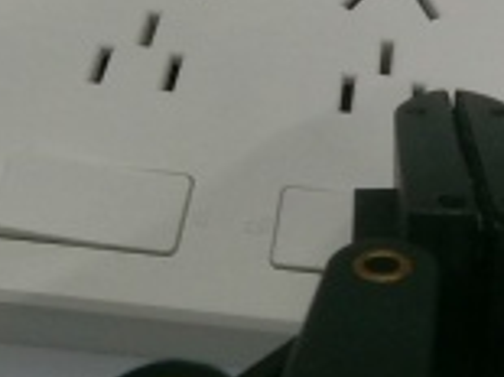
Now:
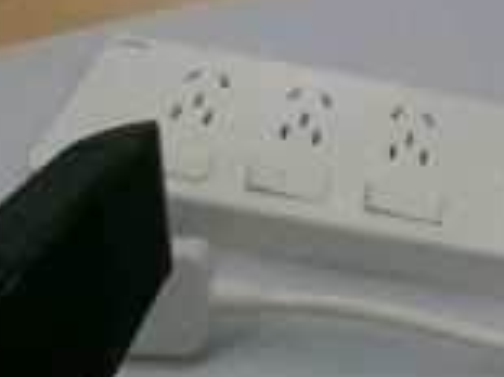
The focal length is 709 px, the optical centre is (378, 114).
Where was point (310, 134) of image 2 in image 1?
[160, 67]
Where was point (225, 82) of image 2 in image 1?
out of view
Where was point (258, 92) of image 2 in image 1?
out of view
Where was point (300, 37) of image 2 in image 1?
out of view
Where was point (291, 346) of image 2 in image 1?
out of view
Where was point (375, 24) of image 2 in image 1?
out of view
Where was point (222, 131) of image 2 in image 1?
out of view
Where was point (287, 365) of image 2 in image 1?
out of view
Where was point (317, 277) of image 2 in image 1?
out of view
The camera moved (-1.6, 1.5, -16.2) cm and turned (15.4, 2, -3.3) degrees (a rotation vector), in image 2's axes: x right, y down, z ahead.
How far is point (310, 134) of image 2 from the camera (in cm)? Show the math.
Same point in image 1: (160, 67)
Lens distortion: small
Corrected for the turn = (160, 67) rotated by (-15.4, -2, 3.3) degrees = (126, 246)
Shift in x = 126 - 310 = -184 px
Pixels from centre = 126 - 378 = -252 px
Depth = (focal length * move right - pixels from centre * move ahead) / shift = (709 * (-1.6) - (-252) * (-16.2)) / (-184) = (-1134.4 - 4082.4) / (-184) = -5216.8 / (-184) = 28.4 cm
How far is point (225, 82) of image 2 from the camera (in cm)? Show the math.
Same point in image 1: out of view, so can't triangulate
Depth by eye: about 29.8 cm
